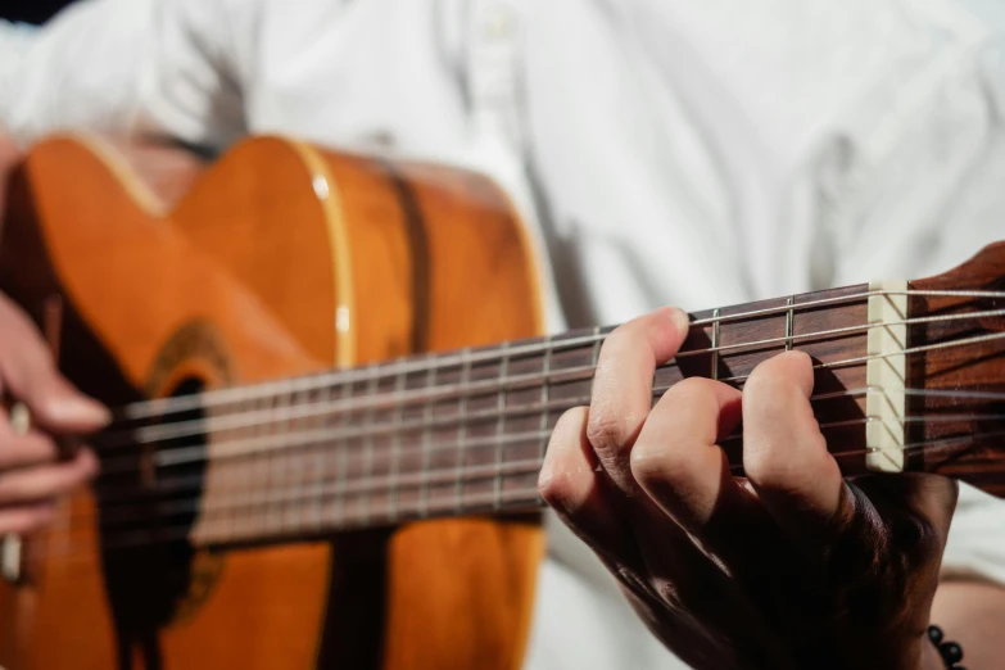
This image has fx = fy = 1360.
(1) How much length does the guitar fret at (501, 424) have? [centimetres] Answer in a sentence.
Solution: The true length of the guitar fret at (501, 424), not its pixel size, is 5.5 centimetres.
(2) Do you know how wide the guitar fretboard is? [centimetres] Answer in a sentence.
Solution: A grasp on the guitar fretboard requires a jaw opening of about 5.7 centimetres.
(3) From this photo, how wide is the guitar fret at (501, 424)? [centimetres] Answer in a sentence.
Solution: The width of the guitar fret at (501, 424) is 0.3 centimetres.
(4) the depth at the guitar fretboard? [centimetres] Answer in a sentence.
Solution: From the viewpoint of this photo, the guitar fretboard is 47.3 centimetres away.
